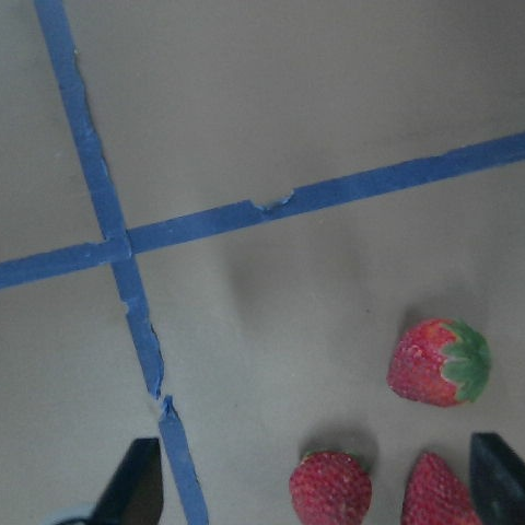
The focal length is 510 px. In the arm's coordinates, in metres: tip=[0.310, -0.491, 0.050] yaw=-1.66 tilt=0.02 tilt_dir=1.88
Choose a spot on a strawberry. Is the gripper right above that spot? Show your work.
Strawberry: pixel (441, 361)
Where the gripper would land: (307, 394)
Offset right in the image ≈ 0.044 m
Offset up in the image ≈ 0.023 m
Image right, in the arm's axes = (cos(yaw), sin(yaw)) = (cos(-1.66), sin(-1.66)) = (-0.089, -0.996)
Image up, in the arm's axes = (-sin(yaw), cos(yaw)) = (0.996, -0.089)
Move = offset right * image right + offset up * image up = 0.044 * (-0.089, -0.996) + 0.023 * (0.996, -0.089) = (0.019, -0.046) m
Goal = tip + move = (0.310, -0.491) + (0.019, -0.046) = (0.329, -0.537) m
Length of the move = sqrt(0.019^2 + (-0.046)^2) = 0.050 m
Lined up (within 0.02 m)? 0.050 >= 0.02, so no
